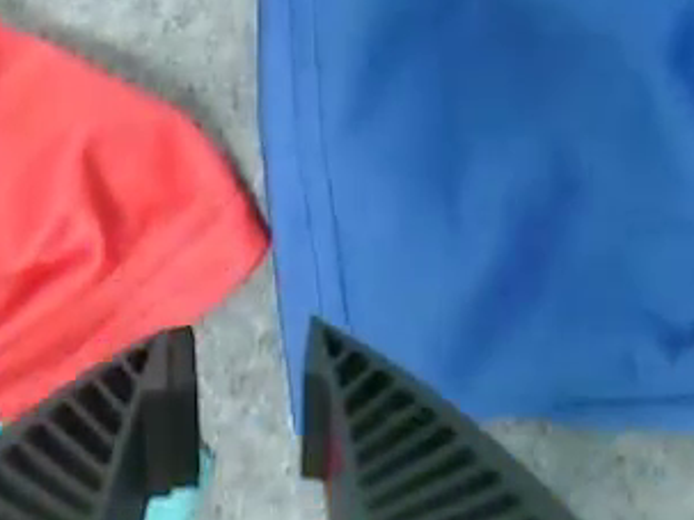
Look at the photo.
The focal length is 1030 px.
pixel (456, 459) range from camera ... 4.2 inches
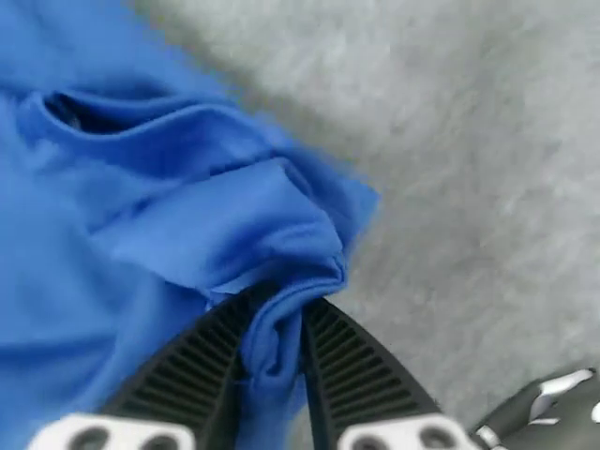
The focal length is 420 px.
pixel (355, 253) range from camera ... 7.0 inches
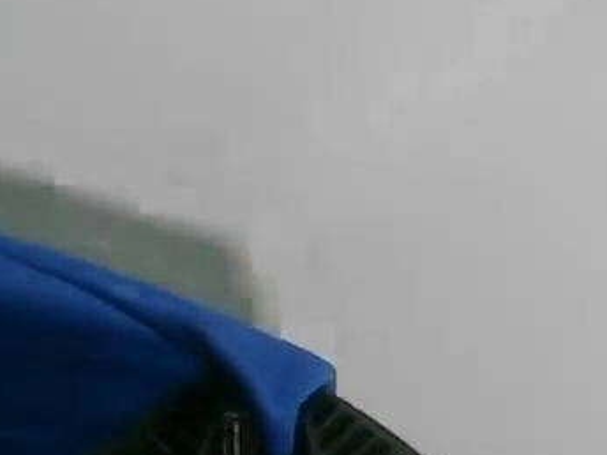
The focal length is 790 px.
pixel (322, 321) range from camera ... 27.2 inches
